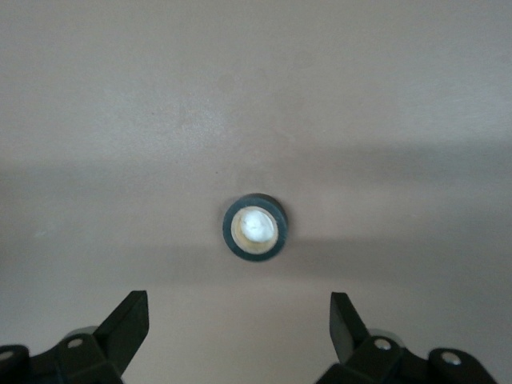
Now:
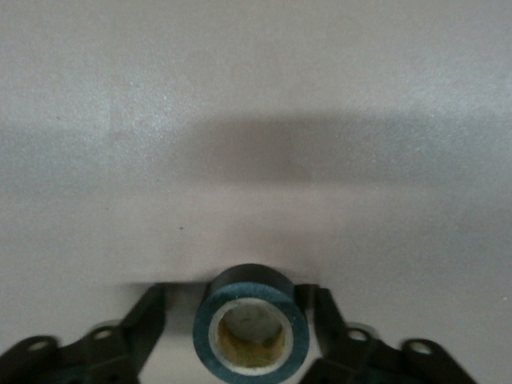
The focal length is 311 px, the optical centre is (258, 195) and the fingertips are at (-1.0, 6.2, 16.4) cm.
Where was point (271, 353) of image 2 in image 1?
[266, 244]
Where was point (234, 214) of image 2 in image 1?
[247, 164]
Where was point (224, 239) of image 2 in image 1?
[242, 178]
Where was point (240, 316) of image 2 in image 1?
[251, 224]
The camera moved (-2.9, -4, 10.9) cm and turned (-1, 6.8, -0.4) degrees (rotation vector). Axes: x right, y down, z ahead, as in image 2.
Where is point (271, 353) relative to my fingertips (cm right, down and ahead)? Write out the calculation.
Same point in image 1: (266, 244)
Lens distortion: small
Without the rotation = (266, 244) rotated by (1, -6.8, 0.4) degrees = (229, 239)
Shift in y = 239 − 353 = -114 px
Pixels from centre = 239 − 195 = 44 px
Depth = (focal length × move down − pixels from centre × move ahead) ÷ shift = (311 × (-4) − 44 × 10.9) ÷ (-114) = (-1244 − 479.6) ÷ (-114) = -1723.6 ÷ (-114) = 15.1 cm
Right of the camera = (x − centre x) × depth ÷ focal length = (271 − 258) × 15.1 ÷ 311 = 0.6 cm
Down from the camera = (y − centre y) × depth ÷ focal length = (353 − 195) × 15.1 ÷ 311 = 7.7 cm
From the fingertips = (right, down, depth) − fingertips = (0.6, 7.7, 15.1) − (-1.0, 6.2, 16.4) = (1.6, 1.5, -1.3) cm
Would the fingertips close on that exact spot? maybe
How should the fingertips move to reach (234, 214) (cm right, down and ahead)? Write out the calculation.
Same point in image 1: (247, 164)
Lens distortion: small
Without the rotation = (247, 164) rotated by (1, -6.8, 0.4) degrees = (210, 158)
Shift in y = 158 − 214 = -56 px
Pixels from centre = 158 − 195 = -37 px
Depth = (focal length × move down − pixels from centre × move ahead) ÷ shift = (311 × (-4) − (-37) × 10.9) ÷ (-56) = (-1244 − (-403.3)) ÷ (-56) = -840.7 ÷ (-56) = 15.0 cm
Right of the camera = (x − centre x) × depth ÷ focal length = (234 − 258) × 15.0 ÷ 311 = -1.2 cm
Down from the camera = (y − centre y) × depth ÷ focal length = (214 − 195) × 15.0 ÷ 311 = 0.9 cm
From the fingertips = (right, down, depth) − fingertips = (-1.2, 0.9, 15.0) − (-1.0, 6.2, 16.4) = (-0.2, -5.3, -1.4) cm
Would the fingertips close on that exact spot? no
